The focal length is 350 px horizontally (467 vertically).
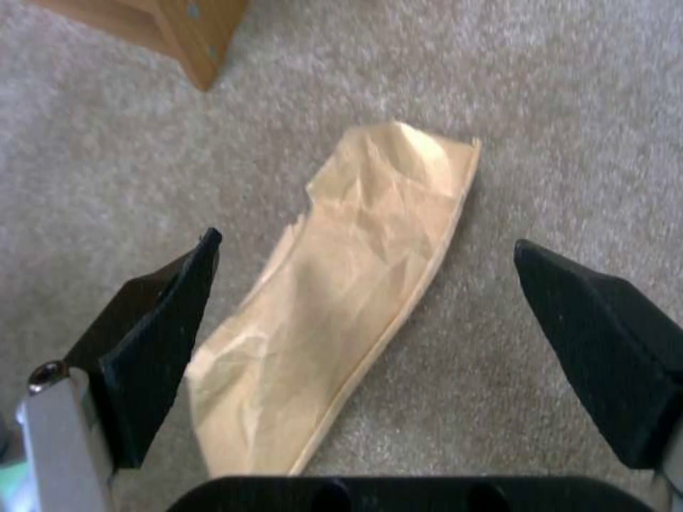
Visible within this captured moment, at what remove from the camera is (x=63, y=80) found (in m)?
0.298

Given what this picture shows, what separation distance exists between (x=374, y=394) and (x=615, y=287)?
0.442 ft

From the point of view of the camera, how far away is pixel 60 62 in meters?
0.303

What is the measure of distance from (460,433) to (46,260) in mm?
303

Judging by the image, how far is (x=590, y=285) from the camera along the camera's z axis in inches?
3.38

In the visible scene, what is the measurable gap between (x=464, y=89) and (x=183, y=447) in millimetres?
256

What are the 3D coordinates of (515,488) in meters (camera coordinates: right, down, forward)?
(0.024, 0.024, 0.048)

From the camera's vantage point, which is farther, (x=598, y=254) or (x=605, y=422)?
(x=598, y=254)

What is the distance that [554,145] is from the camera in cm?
22.5

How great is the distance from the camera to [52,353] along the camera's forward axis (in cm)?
24.0

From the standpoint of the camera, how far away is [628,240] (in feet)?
0.671

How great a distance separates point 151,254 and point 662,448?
0.272 m

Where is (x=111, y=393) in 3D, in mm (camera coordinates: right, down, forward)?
(-45, 20, 68)

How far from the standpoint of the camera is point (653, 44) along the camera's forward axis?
236mm

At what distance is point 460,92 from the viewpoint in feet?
0.804

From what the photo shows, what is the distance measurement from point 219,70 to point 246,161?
0.072 metres

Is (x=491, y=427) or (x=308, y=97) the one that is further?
(x=308, y=97)

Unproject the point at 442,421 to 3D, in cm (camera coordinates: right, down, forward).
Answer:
(5.6, 6.8, 19.3)

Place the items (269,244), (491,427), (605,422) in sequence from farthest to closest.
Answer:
(269,244) → (491,427) → (605,422)

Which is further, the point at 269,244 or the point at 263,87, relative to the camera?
the point at 263,87

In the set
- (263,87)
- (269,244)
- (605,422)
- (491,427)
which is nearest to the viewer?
(605,422)

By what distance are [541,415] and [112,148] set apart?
332mm

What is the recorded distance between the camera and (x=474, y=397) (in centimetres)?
19.4
